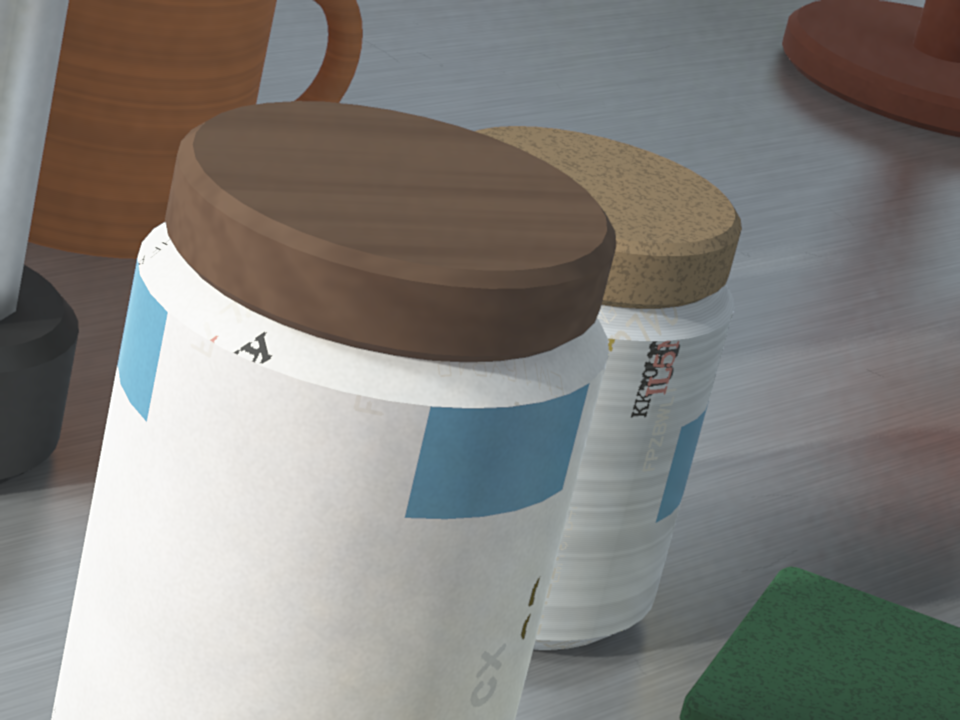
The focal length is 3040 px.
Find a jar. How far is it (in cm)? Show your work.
Pixel: (340, 426)
Opposite edges: (112, 394), (575, 480)
Span in the image = sqrt((575 - 112)^2 + (480 - 394)^2) = 471 px
Actual span: about 7.3 cm
Depth = focal length * actual span / span in the image = 3040 * 7.3 / 471 = 47.1 cm
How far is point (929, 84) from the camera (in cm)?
107.2
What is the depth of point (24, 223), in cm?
66.6
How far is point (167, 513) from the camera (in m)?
0.461
